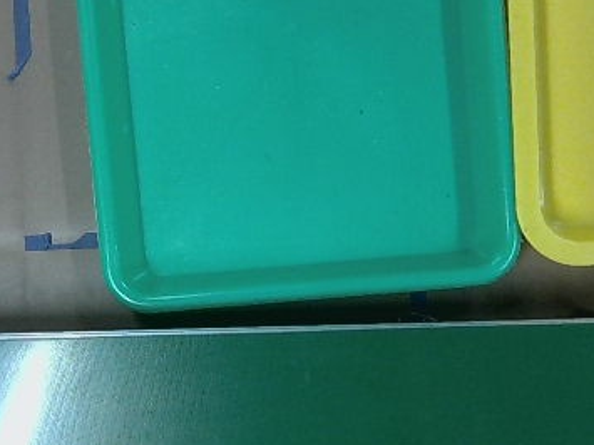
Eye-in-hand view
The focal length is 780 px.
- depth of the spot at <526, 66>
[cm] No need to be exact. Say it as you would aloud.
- Forty-six centimetres.
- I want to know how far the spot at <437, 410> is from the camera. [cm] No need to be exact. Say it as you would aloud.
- Forty-two centimetres.
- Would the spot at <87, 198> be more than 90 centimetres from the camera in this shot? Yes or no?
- No.
